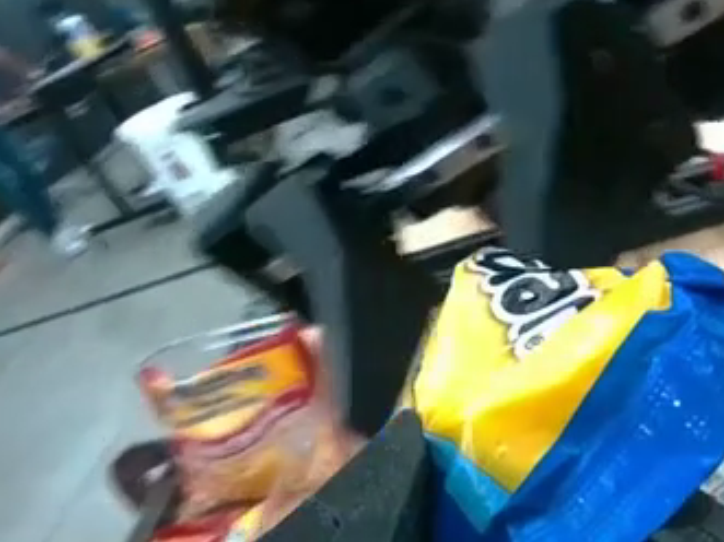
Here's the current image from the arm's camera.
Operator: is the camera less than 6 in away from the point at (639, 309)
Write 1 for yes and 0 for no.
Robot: 1
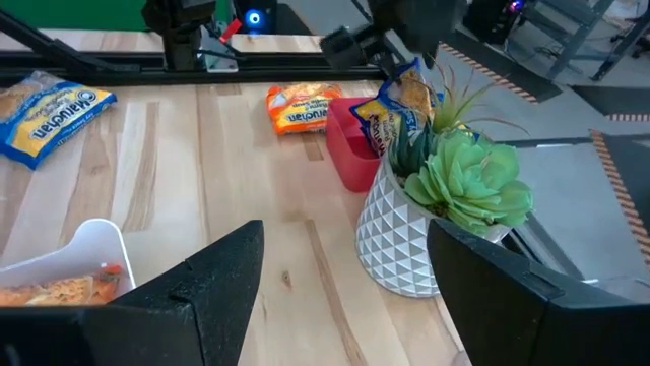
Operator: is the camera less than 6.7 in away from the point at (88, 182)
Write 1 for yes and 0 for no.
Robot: 0
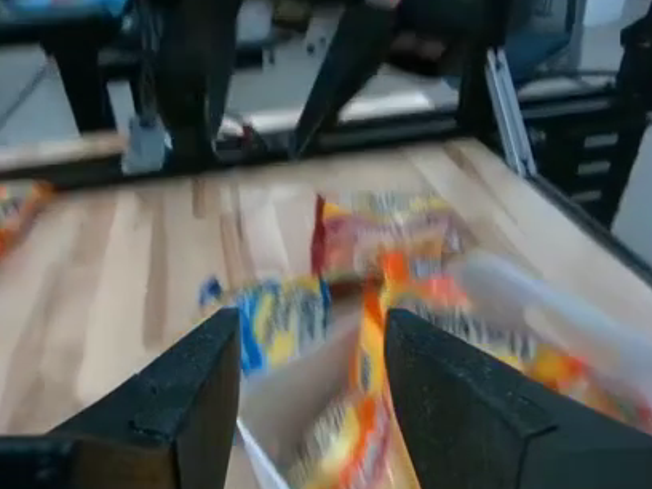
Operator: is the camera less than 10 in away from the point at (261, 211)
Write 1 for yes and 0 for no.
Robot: 0
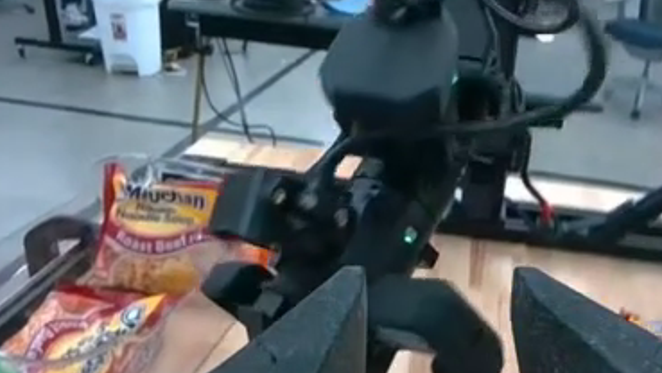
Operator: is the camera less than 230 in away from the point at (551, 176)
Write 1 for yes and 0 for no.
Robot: 1
